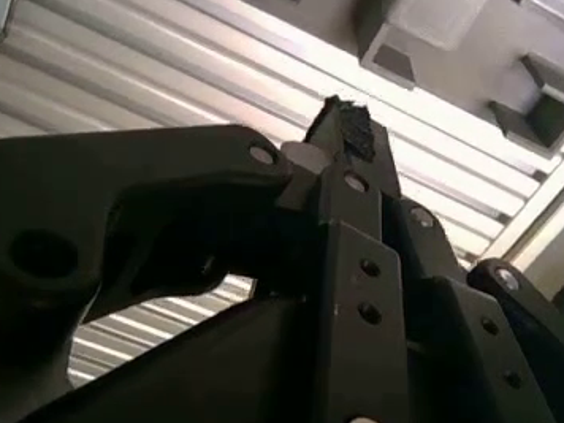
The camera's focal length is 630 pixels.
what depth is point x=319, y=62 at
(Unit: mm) In this image, the depth of point x=319, y=62 is roughly 368 mm.
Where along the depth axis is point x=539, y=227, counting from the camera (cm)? In camera coordinates, point x=539, y=227 has a depth of 43 cm.
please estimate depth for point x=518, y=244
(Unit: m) Point x=518, y=244 is at a depth of 0.44 m.
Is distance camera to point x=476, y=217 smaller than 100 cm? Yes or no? Yes.
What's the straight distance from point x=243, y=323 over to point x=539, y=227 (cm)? The distance separating point x=243, y=323 and point x=539, y=227 is roughly 39 cm.
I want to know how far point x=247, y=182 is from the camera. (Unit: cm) Along the camera's viewing axis, point x=247, y=182 is 10 cm out.
